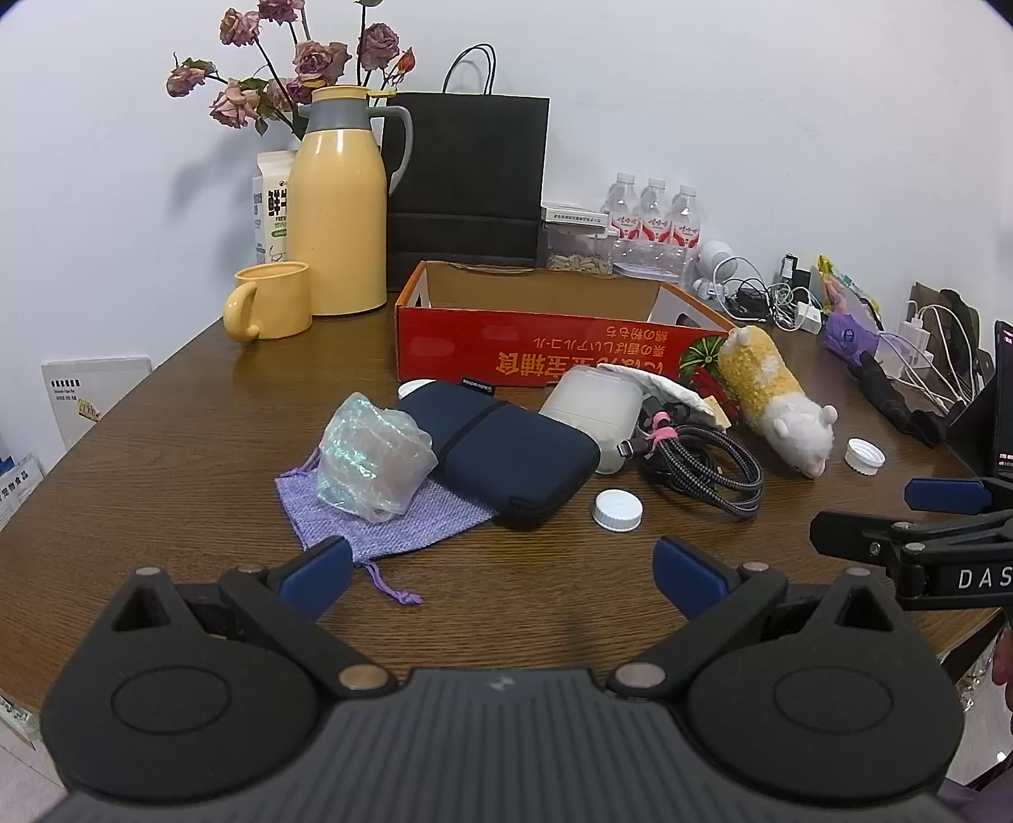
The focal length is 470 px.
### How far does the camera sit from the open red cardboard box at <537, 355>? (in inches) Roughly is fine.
Close to 16 in.

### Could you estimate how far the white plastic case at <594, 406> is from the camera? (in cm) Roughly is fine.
Somewhere near 32 cm.

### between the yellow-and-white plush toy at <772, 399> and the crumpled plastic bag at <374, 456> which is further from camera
The yellow-and-white plush toy lies farther out.

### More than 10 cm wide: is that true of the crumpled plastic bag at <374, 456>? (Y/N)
N

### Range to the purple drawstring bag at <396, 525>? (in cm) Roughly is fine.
Close to 25 cm.

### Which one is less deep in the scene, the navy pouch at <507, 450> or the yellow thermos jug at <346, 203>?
Closer: the navy pouch

